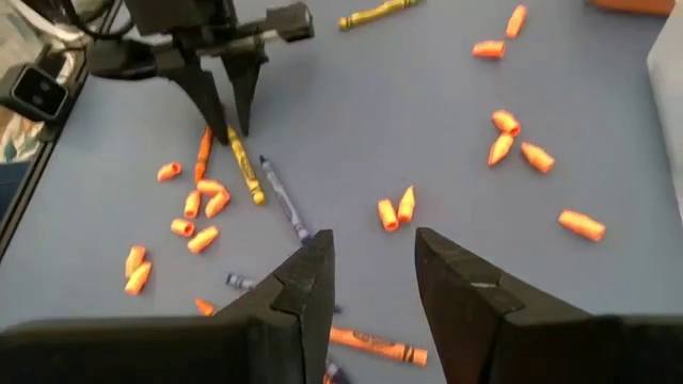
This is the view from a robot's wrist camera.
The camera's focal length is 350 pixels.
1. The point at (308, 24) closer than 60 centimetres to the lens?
Yes.
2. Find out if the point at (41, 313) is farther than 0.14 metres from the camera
Yes.
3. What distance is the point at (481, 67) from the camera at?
29.7 centimetres.
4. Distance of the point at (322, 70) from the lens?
33.5 centimetres.
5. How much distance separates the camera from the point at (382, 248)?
25.3 centimetres.
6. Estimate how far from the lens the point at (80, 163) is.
35.7 centimetres.
